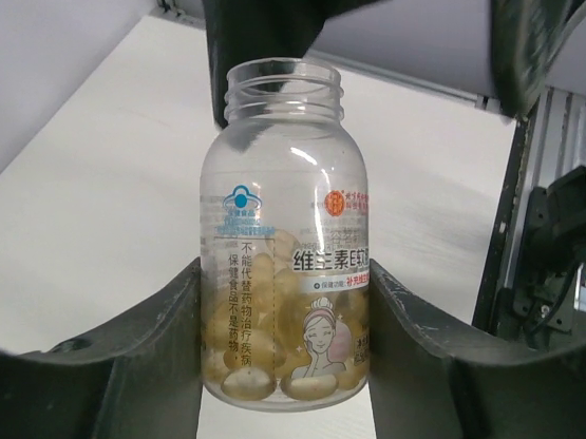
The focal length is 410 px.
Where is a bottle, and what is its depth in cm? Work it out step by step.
Location: (285, 196)
Endpoints: (285, 58), (285, 411)
Span in the image = 411 - 58 = 353 px
Real span ≈ 9.4 cm
Distance = focal length × real span / span in the image = 410 × 9.4 / 353 = 10.9 cm
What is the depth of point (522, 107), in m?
0.083
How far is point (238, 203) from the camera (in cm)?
11.0
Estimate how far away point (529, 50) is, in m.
0.081
